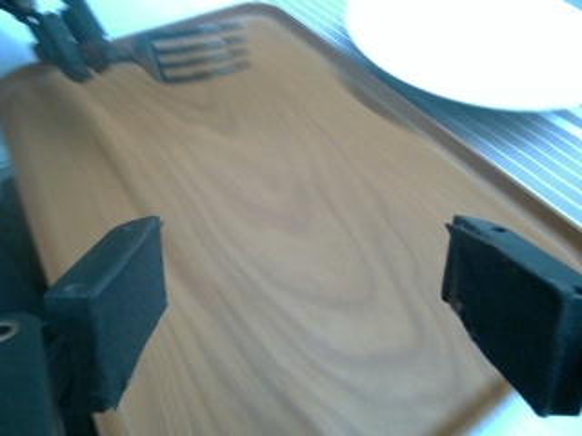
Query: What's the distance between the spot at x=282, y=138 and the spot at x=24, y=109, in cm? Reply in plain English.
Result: I get 20.1 centimetres.
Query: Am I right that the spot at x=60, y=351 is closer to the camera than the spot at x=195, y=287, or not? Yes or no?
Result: yes
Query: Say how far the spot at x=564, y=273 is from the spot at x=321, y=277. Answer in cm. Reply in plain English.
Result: It comes to 15.0 centimetres.
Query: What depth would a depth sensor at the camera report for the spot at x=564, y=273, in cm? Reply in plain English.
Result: Around 7.4 centimetres.
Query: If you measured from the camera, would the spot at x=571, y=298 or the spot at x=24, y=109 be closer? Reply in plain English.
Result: The spot at x=571, y=298, by the look of it.
